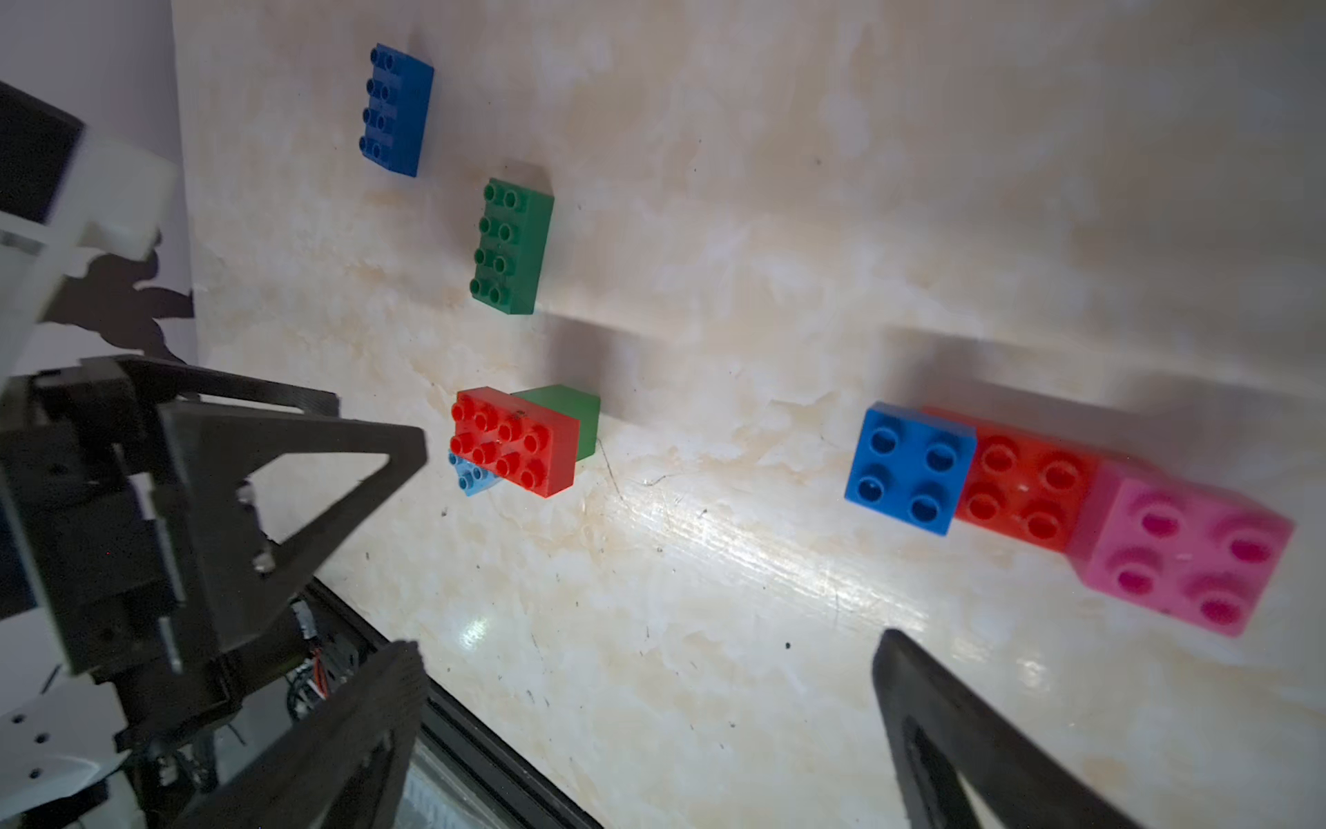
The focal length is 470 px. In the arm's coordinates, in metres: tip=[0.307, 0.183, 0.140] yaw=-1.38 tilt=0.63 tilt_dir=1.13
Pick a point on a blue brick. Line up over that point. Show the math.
Blue brick: pixel (914, 450)
Where the gripper would land: (803, 494)
Offset right in the image ≈ 0.043 m
Offset up in the image ≈ 0.030 m
Image right, in the arm's axes = (cos(yaw), sin(yaw)) = (cos(-1.38), sin(-1.38)) = (0.190, -0.982)
Image up, in the arm's axes = (-sin(yaw), cos(yaw)) = (0.982, 0.190)
Move = offset right × image right + offset up × image up = 0.043 × (0.190, -0.982) + 0.030 × (0.982, 0.190) = (0.038, -0.037) m
Target = tip + move = (0.307, 0.183) + (0.038, -0.037) = (0.345, 0.146) m
Length of the move = √(0.038² + (-0.037)²) = 0.053 m
Lined up already (within 0.02 m)? 0.053 ≥ 0.02, so no
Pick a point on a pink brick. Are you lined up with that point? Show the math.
Pink brick: pixel (1176, 545)
Where the gripper would land: (803, 494)
Offset right in the image ≈ 0.104 m
Offset up in the image ≈ 0.013 m (measured in the arm's xy plane; from this camera angle, the point appears below the landing spot)
Image right, in the arm's axes = (cos(yaw), sin(yaw)) = (cos(-1.38), sin(-1.38)) = (0.190, -0.982)
Image up, in the arm's axes = (-sin(yaw), cos(yaw)) = (0.982, 0.190)
Move = offset right × image right + offset up × image up = 0.104 × (0.190, -0.982) + 0.013 × (0.982, 0.190) = (0.033, -0.100) m
Target = tip + move = (0.307, 0.183) + (0.033, -0.100) = (0.340, 0.083) m
Length of the move = √(0.033² + (-0.100)²) = 0.105 m
Lined up (within 0.02 m)? 0.105 ≥ 0.02, so no
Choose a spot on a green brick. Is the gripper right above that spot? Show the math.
Green brick: pixel (518, 211)
Where the gripper would land: (803, 494)
Offset right in the image ≈ -0.147 m
Offset up in the image ≈ 0.127 m
Image right, in the arm's axes = (cos(yaw), sin(yaw)) = (cos(-1.38), sin(-1.38)) = (0.190, -0.982)
Image up, in the arm's axes = (-sin(yaw), cos(yaw)) = (0.982, 0.190)
Move = offset right × image right + offset up × image up = -0.147 × (0.190, -0.982) + 0.127 × (0.982, 0.190) = (0.097, 0.168) m
Target = tip + move = (0.307, 0.183) + (0.097, 0.168) = (0.404, 0.351) m
Length of the move = √(0.097² + 0.168²) = 0.194 m
Lined up (within 0.02 m)? 0.194 ≥ 0.02, so no
